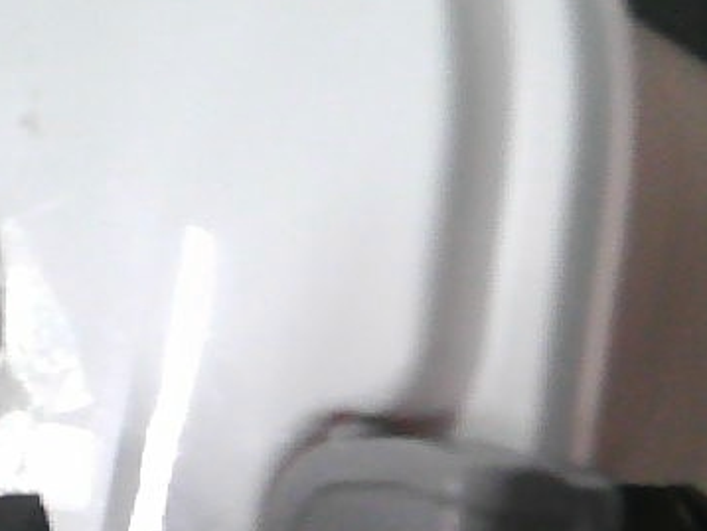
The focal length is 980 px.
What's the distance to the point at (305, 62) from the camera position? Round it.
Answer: 4 in.
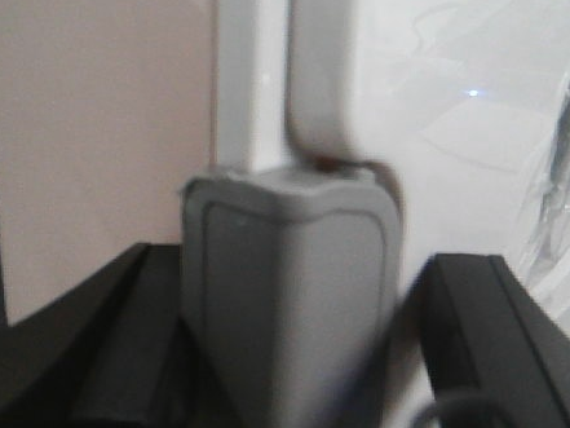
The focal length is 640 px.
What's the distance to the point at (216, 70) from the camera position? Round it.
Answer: 3 in.
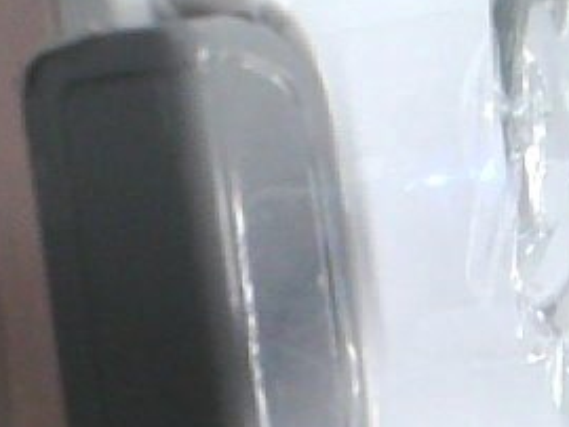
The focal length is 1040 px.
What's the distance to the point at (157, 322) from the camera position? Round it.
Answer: 4 in.
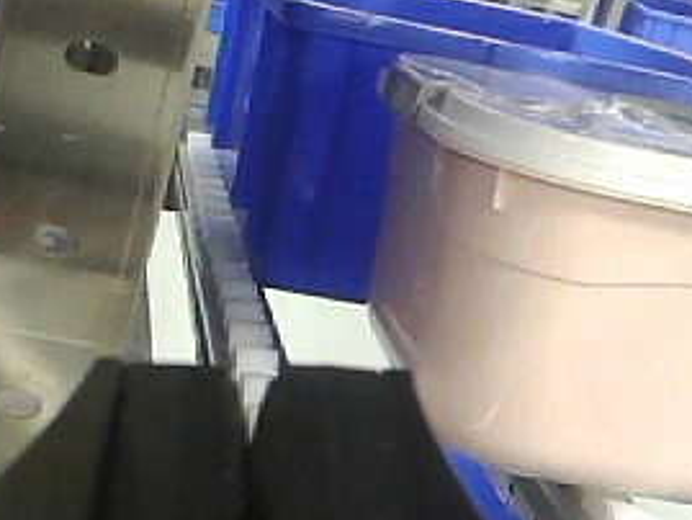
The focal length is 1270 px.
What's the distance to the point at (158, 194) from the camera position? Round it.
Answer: 12 in.
